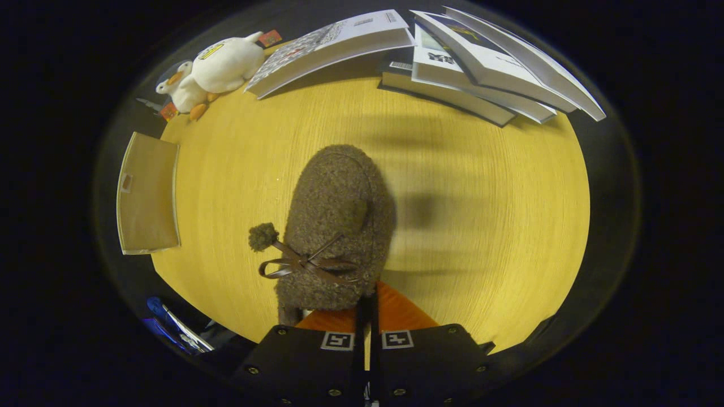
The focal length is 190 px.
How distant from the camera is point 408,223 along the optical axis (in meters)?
0.169

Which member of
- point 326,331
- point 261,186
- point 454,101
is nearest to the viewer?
point 326,331

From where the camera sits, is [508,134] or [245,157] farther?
[245,157]

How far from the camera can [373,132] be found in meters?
0.173

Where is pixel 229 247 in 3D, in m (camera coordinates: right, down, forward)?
(-0.191, 0.058, 0.199)

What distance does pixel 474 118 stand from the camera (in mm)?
158

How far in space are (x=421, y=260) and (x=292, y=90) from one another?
29.2 cm

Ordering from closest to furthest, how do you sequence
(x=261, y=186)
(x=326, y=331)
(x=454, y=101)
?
(x=326, y=331), (x=454, y=101), (x=261, y=186)

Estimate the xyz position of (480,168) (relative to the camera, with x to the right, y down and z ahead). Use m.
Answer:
(0.113, -0.049, 0.159)

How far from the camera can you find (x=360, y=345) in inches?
2.38

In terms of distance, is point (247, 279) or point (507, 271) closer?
point (507, 271)

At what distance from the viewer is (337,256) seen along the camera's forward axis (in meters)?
0.111

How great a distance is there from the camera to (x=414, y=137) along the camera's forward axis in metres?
0.168

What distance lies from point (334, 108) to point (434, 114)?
0.366 ft

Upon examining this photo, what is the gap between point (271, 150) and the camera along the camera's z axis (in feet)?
0.620

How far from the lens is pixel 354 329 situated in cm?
7.5

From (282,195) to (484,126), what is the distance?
0.241 metres

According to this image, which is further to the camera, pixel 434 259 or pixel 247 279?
pixel 247 279

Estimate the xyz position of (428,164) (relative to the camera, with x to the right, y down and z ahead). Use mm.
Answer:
(57, -50, 166)

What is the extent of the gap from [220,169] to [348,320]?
0.903ft

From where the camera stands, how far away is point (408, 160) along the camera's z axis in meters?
0.169

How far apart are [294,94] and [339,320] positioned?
0.279m

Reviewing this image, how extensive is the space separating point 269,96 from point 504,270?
1.316 feet
